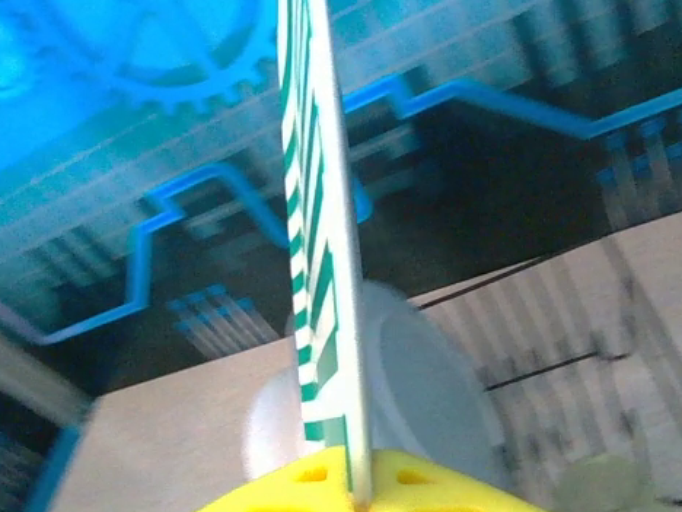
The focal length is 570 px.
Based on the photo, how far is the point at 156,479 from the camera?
2.572 feet

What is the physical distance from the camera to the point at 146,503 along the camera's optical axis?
2.494 feet

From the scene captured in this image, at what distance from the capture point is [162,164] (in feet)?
2.207

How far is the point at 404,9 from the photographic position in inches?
20.92

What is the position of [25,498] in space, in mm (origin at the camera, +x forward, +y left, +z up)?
(912, 504, -386)

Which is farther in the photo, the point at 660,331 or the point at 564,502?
the point at 660,331

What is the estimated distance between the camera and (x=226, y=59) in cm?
58.1

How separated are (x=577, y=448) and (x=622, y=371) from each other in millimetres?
92

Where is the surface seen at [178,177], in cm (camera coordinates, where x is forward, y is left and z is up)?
(68.3, 19.2, 9.3)

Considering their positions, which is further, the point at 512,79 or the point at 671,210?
the point at 671,210

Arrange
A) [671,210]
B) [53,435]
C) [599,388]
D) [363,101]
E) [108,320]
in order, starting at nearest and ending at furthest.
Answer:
[599,388], [363,101], [671,210], [108,320], [53,435]

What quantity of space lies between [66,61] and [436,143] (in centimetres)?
39.7

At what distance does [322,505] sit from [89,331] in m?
0.915

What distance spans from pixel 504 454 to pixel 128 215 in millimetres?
526

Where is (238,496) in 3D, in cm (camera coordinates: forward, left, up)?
(7.3, 1.3, -3.1)

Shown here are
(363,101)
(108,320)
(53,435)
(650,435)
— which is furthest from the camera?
(53,435)

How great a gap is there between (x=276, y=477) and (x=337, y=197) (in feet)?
0.130

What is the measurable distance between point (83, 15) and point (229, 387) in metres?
0.516

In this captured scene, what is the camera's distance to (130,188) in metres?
0.702

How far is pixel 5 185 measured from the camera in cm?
71.7

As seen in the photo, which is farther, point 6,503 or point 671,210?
point 6,503

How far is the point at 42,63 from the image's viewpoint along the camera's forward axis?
0.603 meters

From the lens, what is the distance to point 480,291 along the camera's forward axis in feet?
2.352
